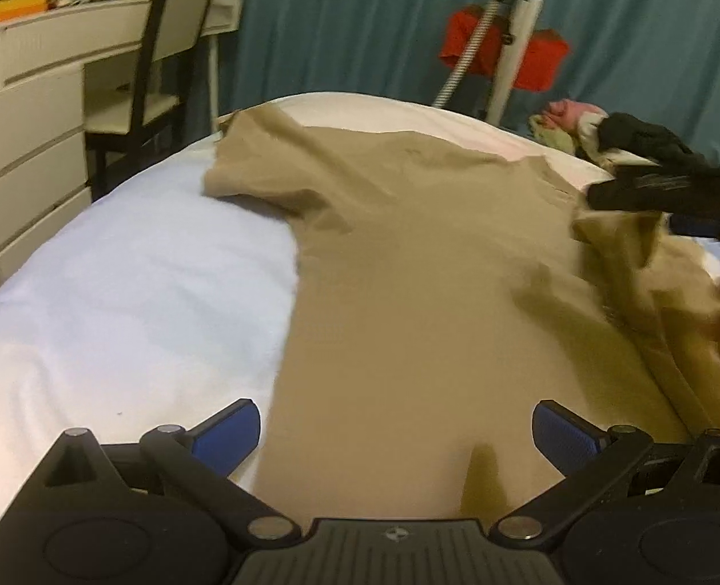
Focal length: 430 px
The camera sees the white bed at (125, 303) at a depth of 212 millimetres.
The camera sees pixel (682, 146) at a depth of 1107 millimetres.
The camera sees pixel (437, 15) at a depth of 1440 millimetres.
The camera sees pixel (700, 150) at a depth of 1346 millimetres.
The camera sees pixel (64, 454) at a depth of 76 millimetres.
